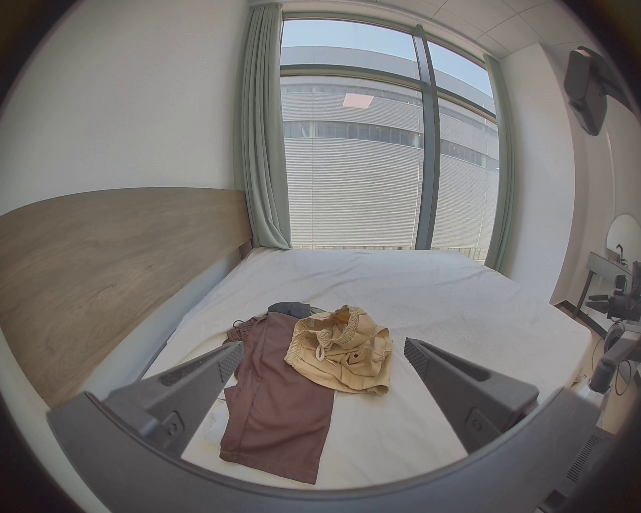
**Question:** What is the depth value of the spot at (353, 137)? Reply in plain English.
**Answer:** It's 129cm away.

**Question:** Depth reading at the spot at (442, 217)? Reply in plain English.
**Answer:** I'd estimate 145cm.

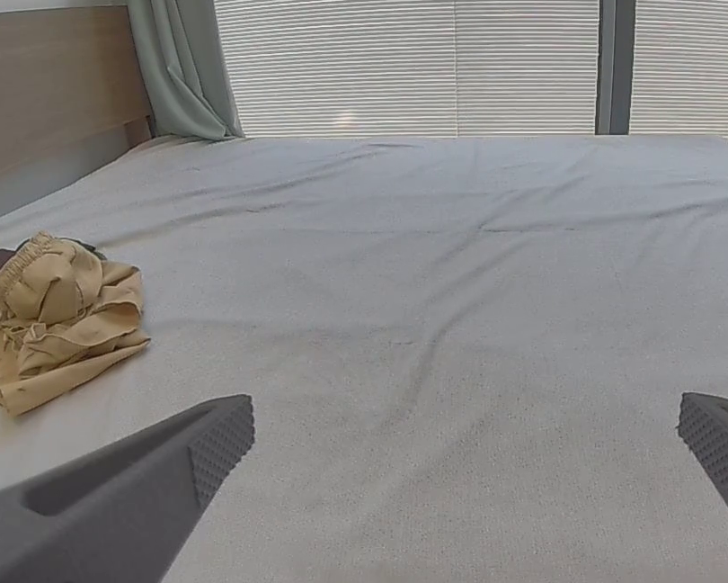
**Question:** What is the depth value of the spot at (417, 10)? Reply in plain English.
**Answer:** It's 129cm away.

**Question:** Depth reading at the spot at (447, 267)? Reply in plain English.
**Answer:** I'd estimate 69cm.

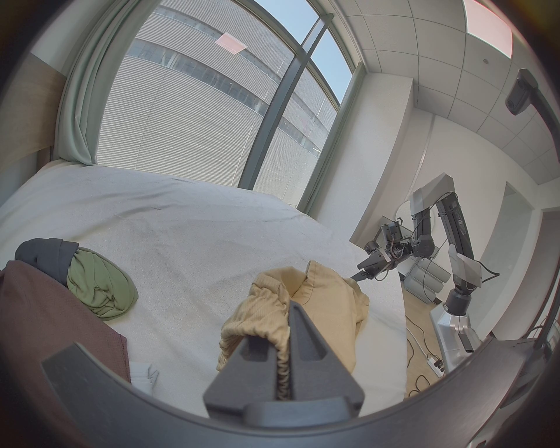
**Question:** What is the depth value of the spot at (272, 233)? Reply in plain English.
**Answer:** It's 67cm away.

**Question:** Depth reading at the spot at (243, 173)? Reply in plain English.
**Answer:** I'd estimate 150cm.

